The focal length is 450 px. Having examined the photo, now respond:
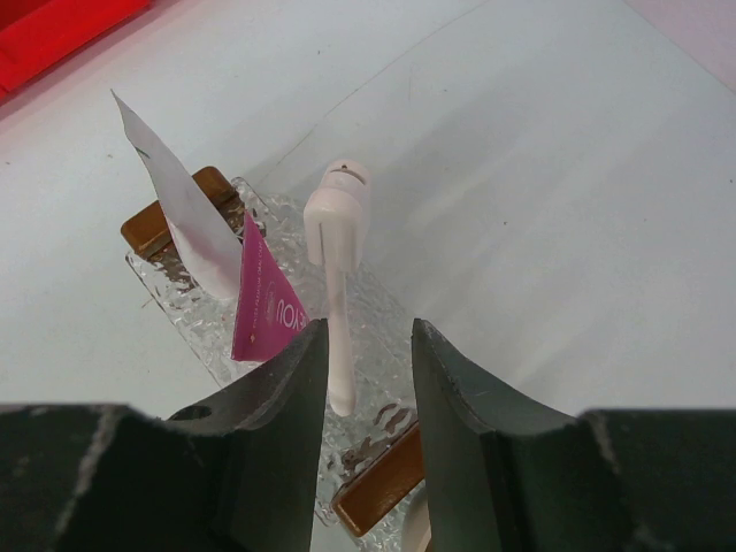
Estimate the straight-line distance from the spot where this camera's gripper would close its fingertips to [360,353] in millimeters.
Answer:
146

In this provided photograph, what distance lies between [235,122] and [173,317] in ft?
0.557

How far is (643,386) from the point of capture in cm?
29.9

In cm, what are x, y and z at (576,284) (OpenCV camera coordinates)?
(14.4, 0.4, 31.6)

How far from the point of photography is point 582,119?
0.354m

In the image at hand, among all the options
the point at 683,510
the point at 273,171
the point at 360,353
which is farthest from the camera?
the point at 273,171

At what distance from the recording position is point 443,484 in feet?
0.284

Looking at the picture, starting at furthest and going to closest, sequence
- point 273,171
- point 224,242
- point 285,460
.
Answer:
point 273,171, point 224,242, point 285,460

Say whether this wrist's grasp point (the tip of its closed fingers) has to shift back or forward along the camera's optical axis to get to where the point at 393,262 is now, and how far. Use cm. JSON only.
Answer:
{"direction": "forward", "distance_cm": 16.5}

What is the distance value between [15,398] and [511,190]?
36.1 centimetres

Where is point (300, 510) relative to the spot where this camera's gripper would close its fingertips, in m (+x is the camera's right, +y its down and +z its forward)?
(-0.014, 0.031, -0.057)

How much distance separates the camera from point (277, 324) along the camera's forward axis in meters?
0.158

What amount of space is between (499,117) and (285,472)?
1.104 ft

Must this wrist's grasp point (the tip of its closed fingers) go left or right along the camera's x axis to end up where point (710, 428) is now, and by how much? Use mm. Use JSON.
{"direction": "right", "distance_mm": 27}

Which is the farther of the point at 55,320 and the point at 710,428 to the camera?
the point at 55,320

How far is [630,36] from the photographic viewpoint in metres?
0.379

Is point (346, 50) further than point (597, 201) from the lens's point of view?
Yes

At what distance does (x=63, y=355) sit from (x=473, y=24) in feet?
1.303

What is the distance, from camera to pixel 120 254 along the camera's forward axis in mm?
308

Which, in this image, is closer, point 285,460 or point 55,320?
point 285,460

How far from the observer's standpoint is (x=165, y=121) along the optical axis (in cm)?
33.6

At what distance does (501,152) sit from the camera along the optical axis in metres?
0.342

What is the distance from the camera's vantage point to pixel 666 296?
1.039 feet

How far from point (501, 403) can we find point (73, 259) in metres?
0.322

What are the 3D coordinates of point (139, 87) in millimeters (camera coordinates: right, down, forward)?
(-180, -147, 343)

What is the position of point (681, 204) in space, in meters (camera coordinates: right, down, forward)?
(0.234, -0.057, 0.337)

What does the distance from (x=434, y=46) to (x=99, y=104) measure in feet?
0.872
